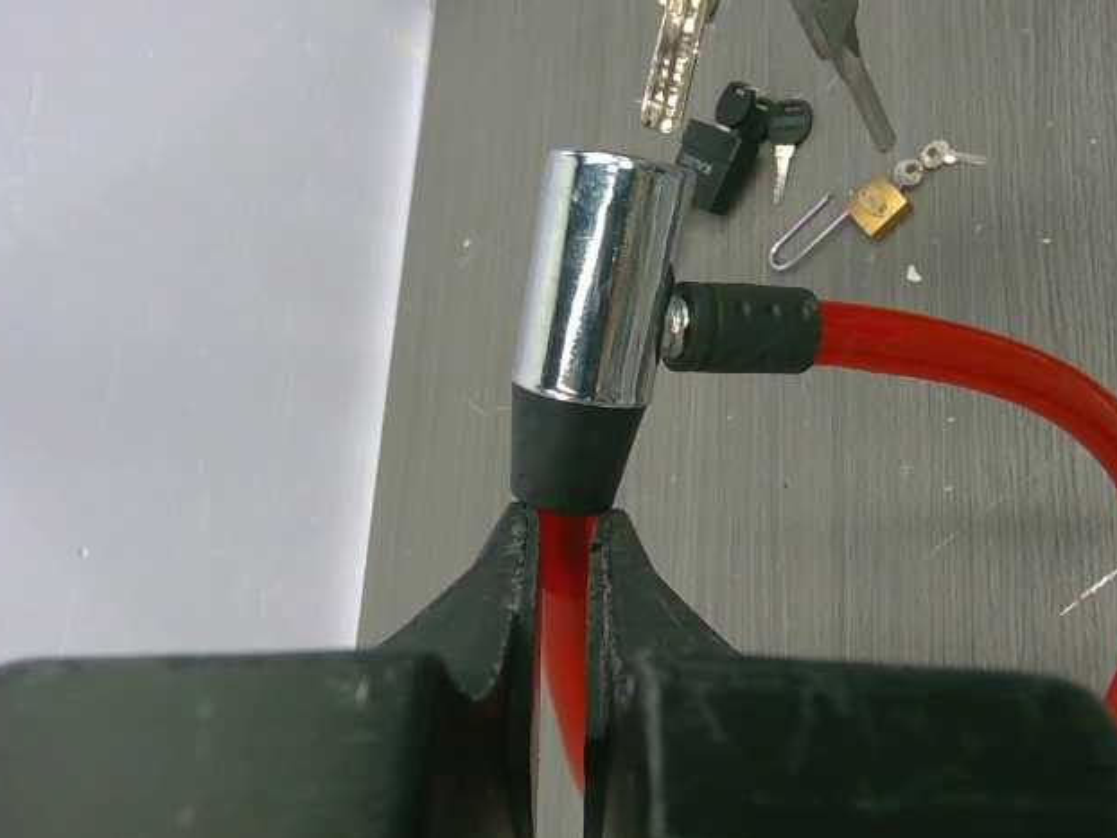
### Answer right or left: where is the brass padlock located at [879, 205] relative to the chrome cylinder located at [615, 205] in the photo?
right

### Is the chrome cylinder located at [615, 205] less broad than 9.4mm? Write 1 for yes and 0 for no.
0

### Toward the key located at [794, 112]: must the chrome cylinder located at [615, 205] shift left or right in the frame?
right

